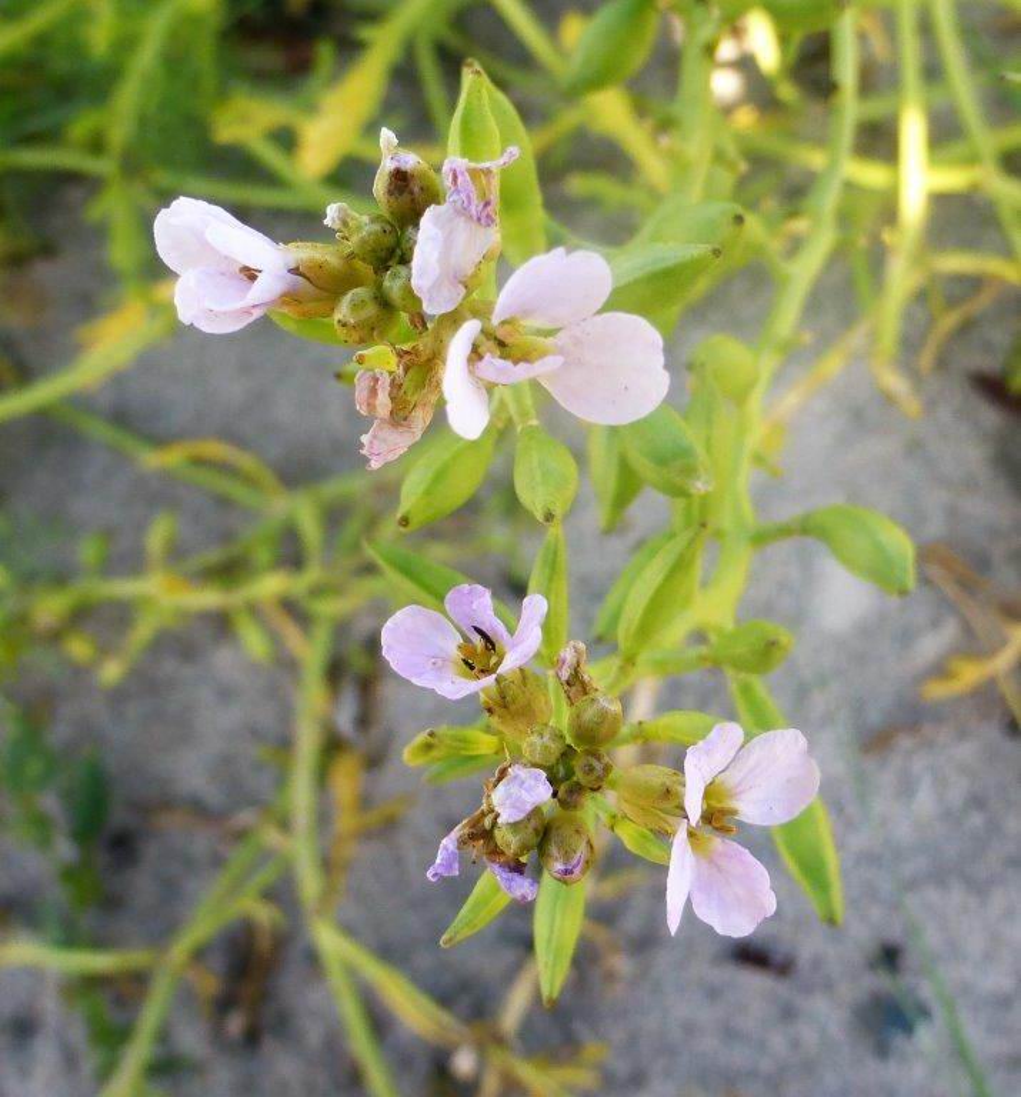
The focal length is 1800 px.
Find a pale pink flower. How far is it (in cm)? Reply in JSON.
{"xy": [577, 356], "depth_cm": 10.0}
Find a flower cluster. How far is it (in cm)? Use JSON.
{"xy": [424, 300], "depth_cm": 9.8}
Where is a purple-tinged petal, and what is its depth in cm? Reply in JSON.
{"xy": [609, 369], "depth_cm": 10.0}
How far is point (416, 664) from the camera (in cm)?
10.4
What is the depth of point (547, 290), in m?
0.096
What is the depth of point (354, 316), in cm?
10.4
